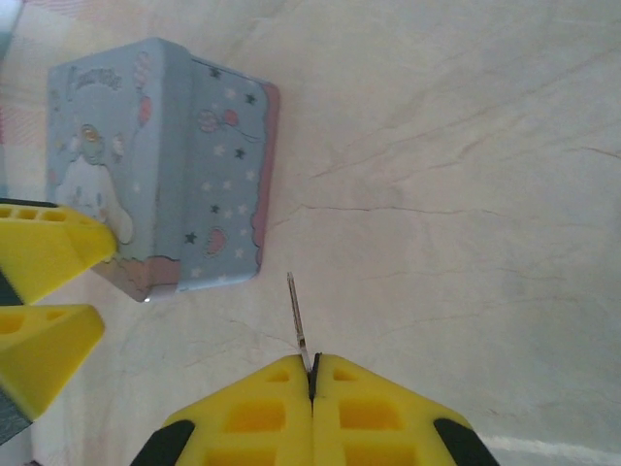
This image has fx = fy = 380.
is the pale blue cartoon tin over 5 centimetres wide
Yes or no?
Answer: Yes
